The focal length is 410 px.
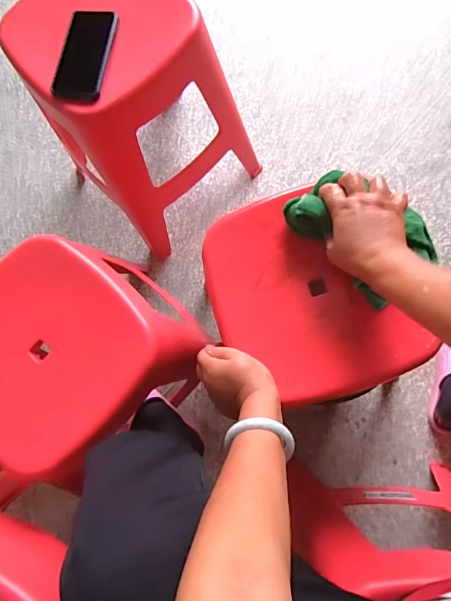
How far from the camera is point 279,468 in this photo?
15.80 inches

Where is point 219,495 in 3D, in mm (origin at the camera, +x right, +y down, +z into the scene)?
(-6, 171, 357)

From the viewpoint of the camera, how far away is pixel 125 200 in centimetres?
81.0

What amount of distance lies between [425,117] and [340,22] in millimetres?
361

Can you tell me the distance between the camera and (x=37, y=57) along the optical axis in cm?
63.0

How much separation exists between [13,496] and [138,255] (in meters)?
0.602

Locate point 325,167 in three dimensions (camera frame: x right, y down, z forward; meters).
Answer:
(0.257, -0.344, 1.058)

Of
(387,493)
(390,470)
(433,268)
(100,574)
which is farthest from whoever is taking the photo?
(390,470)

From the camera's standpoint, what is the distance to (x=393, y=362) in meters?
0.521

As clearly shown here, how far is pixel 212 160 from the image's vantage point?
0.870 m

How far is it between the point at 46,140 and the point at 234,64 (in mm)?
555

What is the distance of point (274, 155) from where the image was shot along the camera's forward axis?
107.8 cm

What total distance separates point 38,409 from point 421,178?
3.279ft

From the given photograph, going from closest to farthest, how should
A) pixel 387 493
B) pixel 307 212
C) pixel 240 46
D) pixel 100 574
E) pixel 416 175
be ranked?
pixel 100 574, pixel 307 212, pixel 387 493, pixel 416 175, pixel 240 46

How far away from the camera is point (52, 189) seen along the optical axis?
3.633ft

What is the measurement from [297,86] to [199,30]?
53.0 centimetres

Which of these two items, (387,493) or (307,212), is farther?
(387,493)

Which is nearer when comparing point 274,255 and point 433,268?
point 433,268

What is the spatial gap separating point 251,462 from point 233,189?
816 millimetres

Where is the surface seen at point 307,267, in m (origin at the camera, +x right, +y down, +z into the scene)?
(0.113, -0.045, 0.559)

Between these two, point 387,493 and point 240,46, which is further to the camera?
point 240,46

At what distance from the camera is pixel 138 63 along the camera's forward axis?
628mm

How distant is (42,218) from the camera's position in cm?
109.7
